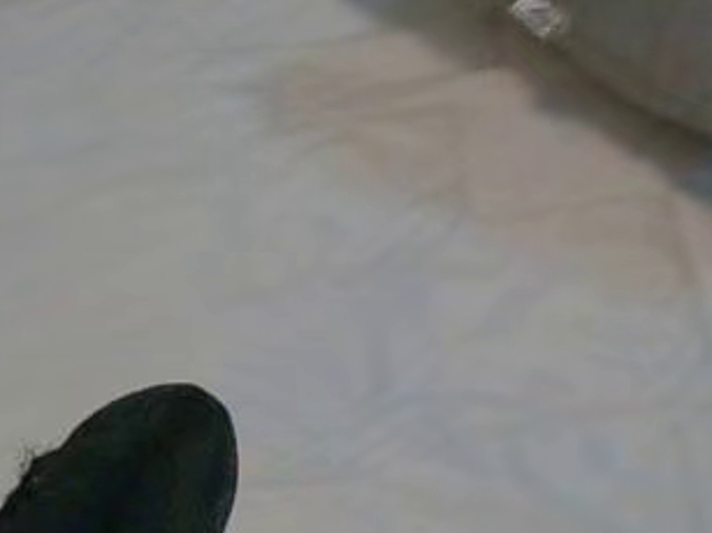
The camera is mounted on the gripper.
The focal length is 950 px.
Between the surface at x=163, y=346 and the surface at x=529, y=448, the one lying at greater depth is the surface at x=163, y=346.
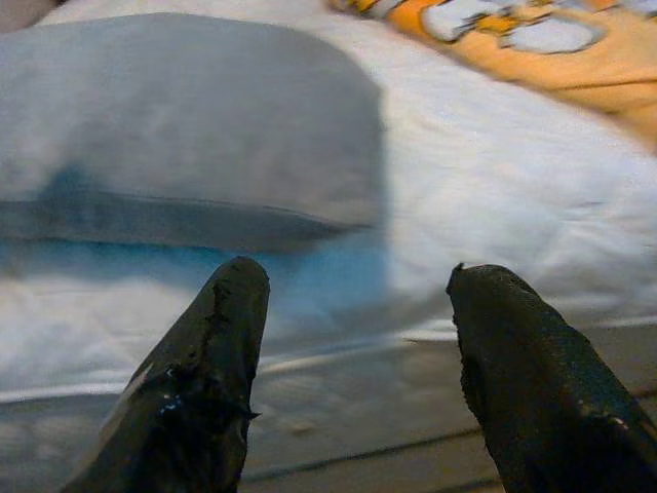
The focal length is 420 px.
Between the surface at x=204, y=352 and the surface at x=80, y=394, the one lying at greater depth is the surface at x=80, y=394.
